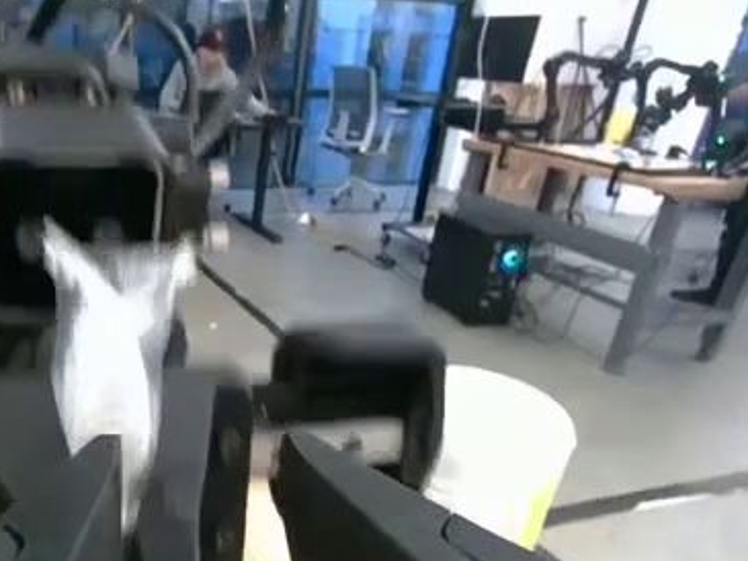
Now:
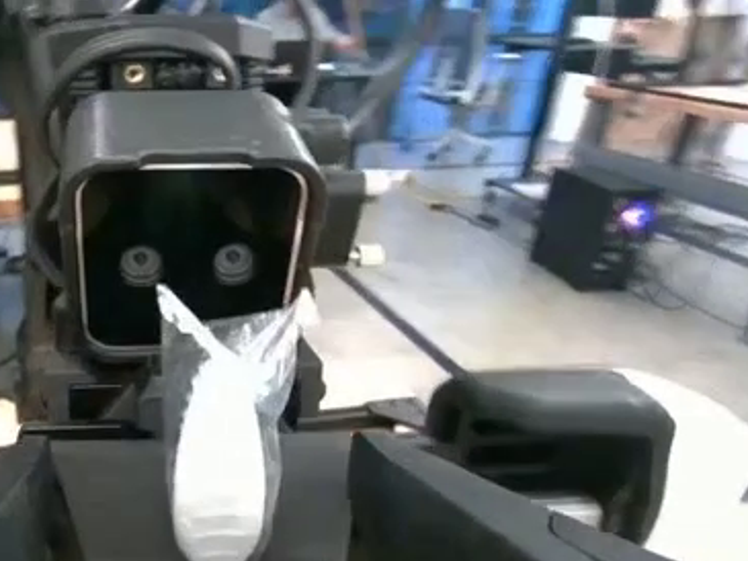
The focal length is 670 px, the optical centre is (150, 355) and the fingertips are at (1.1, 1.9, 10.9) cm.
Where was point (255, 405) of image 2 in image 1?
[138, 336]
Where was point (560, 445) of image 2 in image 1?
[371, 382]
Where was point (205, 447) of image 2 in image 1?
[92, 361]
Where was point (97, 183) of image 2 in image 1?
out of view
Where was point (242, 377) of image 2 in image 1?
[121, 315]
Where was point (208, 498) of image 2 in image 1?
[101, 404]
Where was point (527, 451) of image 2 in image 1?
[347, 388]
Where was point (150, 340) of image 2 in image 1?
[43, 302]
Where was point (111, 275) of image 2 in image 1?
[8, 249]
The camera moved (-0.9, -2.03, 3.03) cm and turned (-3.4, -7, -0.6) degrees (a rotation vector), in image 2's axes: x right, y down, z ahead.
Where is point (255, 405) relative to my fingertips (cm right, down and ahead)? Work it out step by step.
Match in image 1: (138, 336)
Lens distortion: small
Corrected for the turn = (138, 336) rotated by (3.4, 7, 0.6) degrees = (221, 296)
Shift in y = 296 - 405 = -109 px
Pixels from centre = 296 - 355 = -59 px
Depth = (focal length × move down - pixels from centre × move ahead) / shift = (670 × (-2.03) - (-59) × 3.03) / (-109) = (-1360.1 - (-178.77)) / (-109) = -1181.33 / (-109) = 10.8 cm
Right of the camera = (x - centre x) × depth / focal length = (255 - 150) × 10.8 / 670 = 1.7 cm
Down from the camera = (y - centre y) × depth / focal length = (405 - 355) × 10.8 / 670 = 0.8 cm
From the fingertips = (right, down, depth) - fingertips = (1.7, 0.8, 10.8) - (1.1, 1.9, 10.9) = (0.6, -1.1, -0.1) cm
Would the fingertips close on that exact spot? maybe
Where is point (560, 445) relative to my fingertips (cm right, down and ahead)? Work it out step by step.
Match in image 1: (371, 382)
Lens distortion: small
Corrected for the turn = (371, 382) rotated by (3.4, 7, 0.6) degrees = (466, 345)
Shift in y = 345 - 445 = -100 px
Pixels from centre = 345 - 355 = -10 px
Depth = (focal length × move down - pixels from centre × move ahead) / shift = (670 × (-2.03) - (-10) × 3.03) / (-100) = (-1360.1 - (-30.3)) / (-100) = -1329.8 / (-100) = 13.3 cm
Right of the camera = (x - centre x) × depth / focal length = (560 - 150) × 13.3 / 670 = 8.1 cm
Down from the camera = (y - centre y) × depth / focal length = (445 - 355) × 13.3 / 670 = 1.8 cm
From the fingertips = (right, down, depth) - fingertips = (8.1, 1.8, 13.3) - (1.1, 1.9, 10.9) = (7.0, -0.1, 2.4) cm
Would the fingertips close on that exact spot? no
